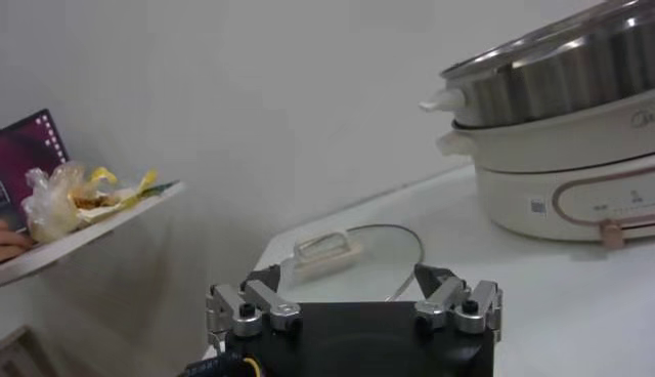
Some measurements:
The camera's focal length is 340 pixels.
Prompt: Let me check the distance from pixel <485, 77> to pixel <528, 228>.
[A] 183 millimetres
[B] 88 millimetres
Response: A

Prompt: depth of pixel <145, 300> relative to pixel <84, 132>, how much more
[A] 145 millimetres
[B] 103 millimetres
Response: A

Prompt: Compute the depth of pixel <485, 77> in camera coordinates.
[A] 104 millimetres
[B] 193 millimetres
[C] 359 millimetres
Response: C

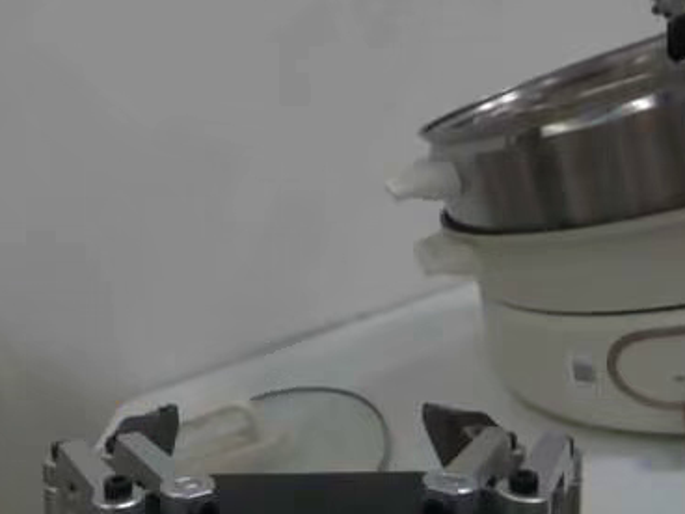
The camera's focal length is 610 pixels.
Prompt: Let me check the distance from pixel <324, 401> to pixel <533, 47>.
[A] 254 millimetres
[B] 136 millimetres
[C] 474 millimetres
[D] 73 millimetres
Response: C

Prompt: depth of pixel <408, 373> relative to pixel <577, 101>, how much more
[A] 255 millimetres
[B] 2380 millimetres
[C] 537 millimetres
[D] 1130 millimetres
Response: A

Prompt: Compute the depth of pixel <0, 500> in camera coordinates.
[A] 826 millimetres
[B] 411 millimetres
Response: A

